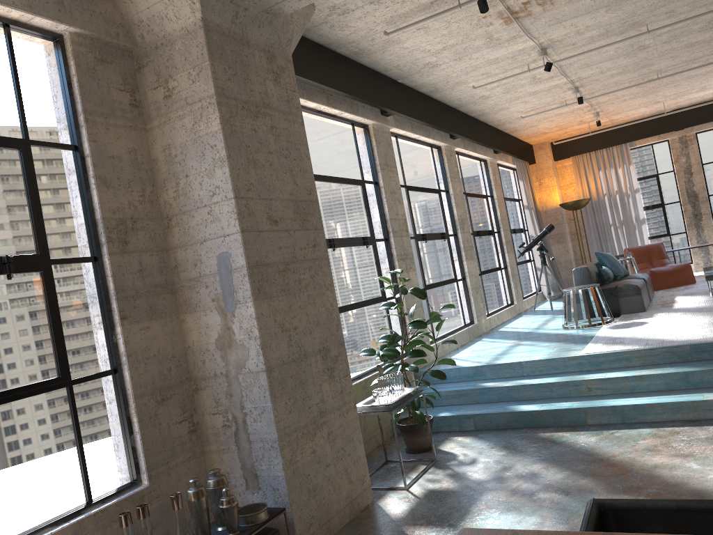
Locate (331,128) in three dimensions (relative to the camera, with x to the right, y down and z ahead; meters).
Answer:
(-0.24, -1.36, 6.03)

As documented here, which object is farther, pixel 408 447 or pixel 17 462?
pixel 408 447

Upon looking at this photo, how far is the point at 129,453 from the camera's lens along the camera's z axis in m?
3.37

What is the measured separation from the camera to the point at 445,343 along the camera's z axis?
508 cm

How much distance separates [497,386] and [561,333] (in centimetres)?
196

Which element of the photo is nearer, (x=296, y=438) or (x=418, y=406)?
(x=296, y=438)

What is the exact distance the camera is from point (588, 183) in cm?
1296

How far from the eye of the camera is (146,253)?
363cm

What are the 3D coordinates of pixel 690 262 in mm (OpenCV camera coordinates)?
(6655, -104, 12308)

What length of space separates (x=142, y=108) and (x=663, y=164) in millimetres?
11474

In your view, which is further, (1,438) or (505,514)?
(505,514)

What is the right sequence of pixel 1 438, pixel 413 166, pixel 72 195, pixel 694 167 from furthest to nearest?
pixel 694 167
pixel 413 166
pixel 72 195
pixel 1 438

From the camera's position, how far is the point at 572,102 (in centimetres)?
973

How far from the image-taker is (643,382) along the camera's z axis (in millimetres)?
5141

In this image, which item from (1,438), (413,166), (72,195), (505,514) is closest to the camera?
(1,438)

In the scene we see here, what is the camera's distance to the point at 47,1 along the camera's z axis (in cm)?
326

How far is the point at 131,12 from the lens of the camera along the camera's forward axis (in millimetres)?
3668

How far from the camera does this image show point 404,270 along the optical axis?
6.76 meters

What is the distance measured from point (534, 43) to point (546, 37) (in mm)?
147

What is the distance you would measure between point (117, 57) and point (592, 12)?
456cm

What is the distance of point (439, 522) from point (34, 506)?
7.17ft

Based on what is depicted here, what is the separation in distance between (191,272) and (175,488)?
124 centimetres

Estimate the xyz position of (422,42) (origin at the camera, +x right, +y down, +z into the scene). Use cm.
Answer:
(64, -218, 599)
